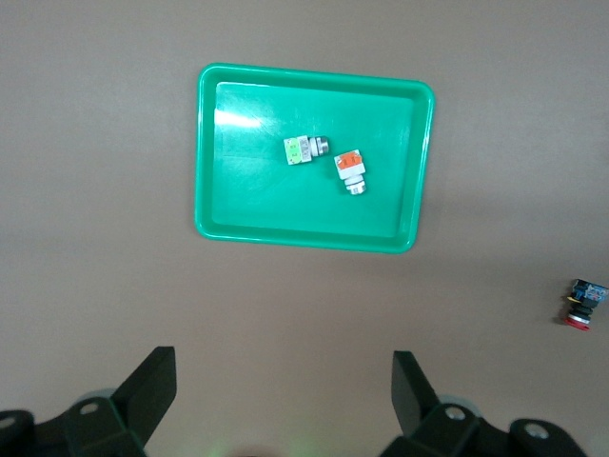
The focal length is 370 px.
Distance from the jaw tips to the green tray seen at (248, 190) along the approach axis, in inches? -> about 16.3 in
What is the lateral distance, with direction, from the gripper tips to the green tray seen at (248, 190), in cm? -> left: 8.1 cm
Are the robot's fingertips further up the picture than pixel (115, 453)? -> yes
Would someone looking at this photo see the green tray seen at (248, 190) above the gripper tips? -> yes
